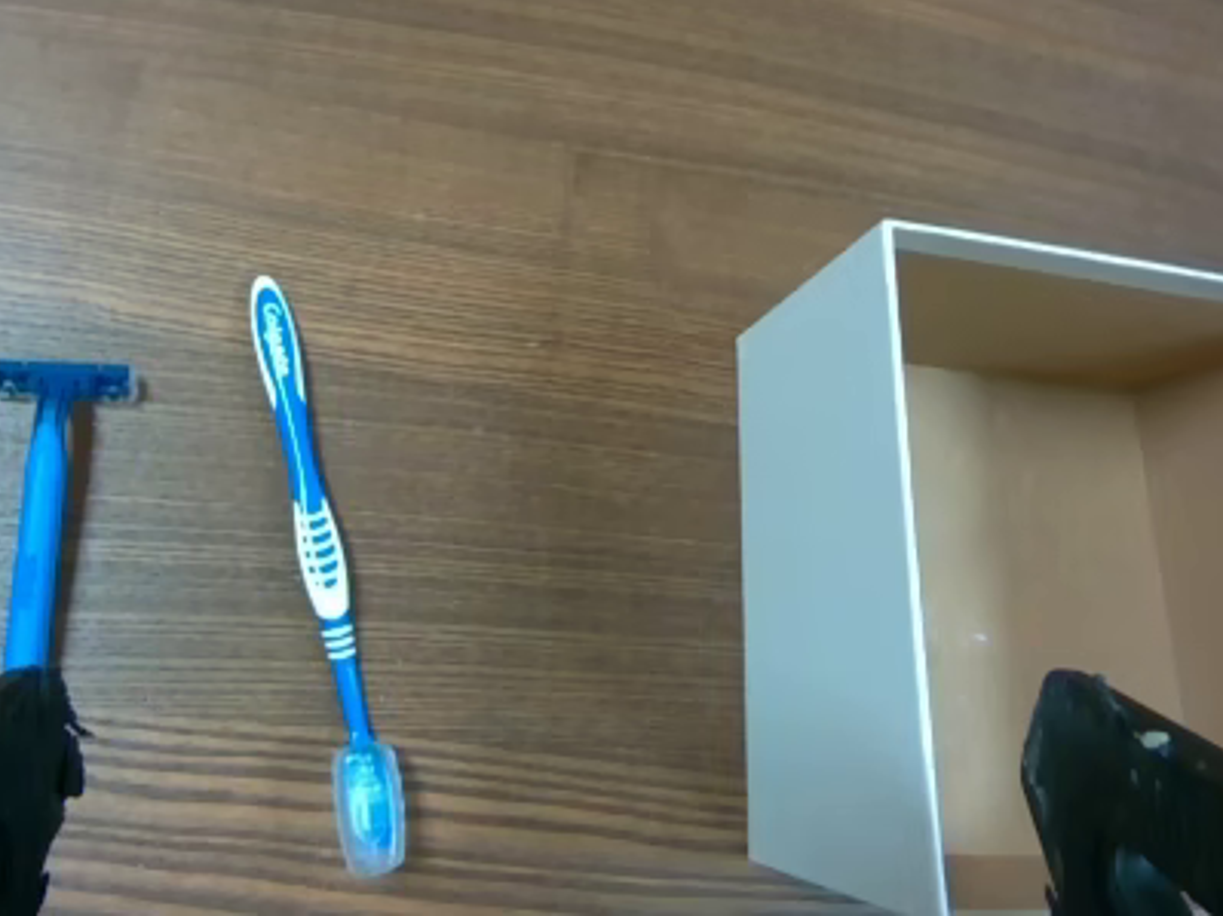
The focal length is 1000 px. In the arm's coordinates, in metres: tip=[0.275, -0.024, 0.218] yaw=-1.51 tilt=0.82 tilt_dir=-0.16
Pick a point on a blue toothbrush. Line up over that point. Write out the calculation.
Blue toothbrush: at (363, 761)
Going straight down, the gripper lands at: (372, 718)
Error right in the picture ≈ -0.003 m
Error up in the picture ≈ -0.012 m
Picture right, in the arm's axes = (cos(yaw), sin(yaw)) = (cos(-1.51), sin(-1.51)) = (0.061, -0.998)
Picture up, in the arm's axes = (-sin(yaw), cos(yaw)) = (0.998, 0.061)
Move = error right * picture right + error up * picture up = -0.003 * (0.061, -0.998) + (-0.012) * (0.998, 0.061) = (-0.012, 0.002) m
New position = tip + move = (0.275, -0.024) + (-0.012, 0.002) = (0.263, -0.022) m
Length of the move = sqrt((-0.012)^2 + 0.002^2) = 0.012 m
Lined up to begin with (within 0.02 m)? 0.012 < 0.02, so yes
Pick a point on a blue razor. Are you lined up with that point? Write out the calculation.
Blue razor: at (50, 381)
Going straight down, the gripper lands at: (372, 718)
Error right in the picture ≈ -0.105 m
Error up in the picture ≈ 0.097 m
Picture right, in the arm's axes = (cos(yaw), sin(yaw)) = (cos(-1.51), sin(-1.51)) = (0.061, -0.998)
Picture up, in the arm's axes = (-sin(yaw), cos(yaw)) = (0.998, 0.061)
Move = error right * picture right + error up * picture up = -0.105 * (0.061, -0.998) + 0.097 * (0.998, 0.061) = (0.090, 0.111) m
New position = tip + move = (0.275, -0.024) + (0.090, 0.111) = (0.365, 0.087) m
Length of the move = sqrt(0.090^2 + 0.111^2) = 0.143 m
Lined up (within 0.02 m)? 0.143 >= 0.02, so no
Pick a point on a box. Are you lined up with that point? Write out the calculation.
Box: at (1080, 476)
Going straight down, the gripper lands at: (372, 718)
Error right in the picture ≈ 0.275 m
Error up in the picture ≈ 0.094 m
Picture right, in the arm's axes = (cos(yaw), sin(yaw)) = (cos(-1.51), sin(-1.51)) = (0.061, -0.998)
Picture up, in the arm's axes = (-sin(yaw), cos(yaw)) = (0.998, 0.061)
Move = error right * picture right + error up * picture up = 0.275 * (0.061, -0.998) + 0.094 * (0.998, 0.061) = (0.111, -0.269) m
New position = tip + move = (0.275, -0.024) + (0.111, -0.269) = (0.386, -0.293) m
Length of the move = sqrt(0.111^2 + (-0.269)^2) = 0.291 m
Lined up (within 0.02 m)? 0.291 >= 0.02, so no
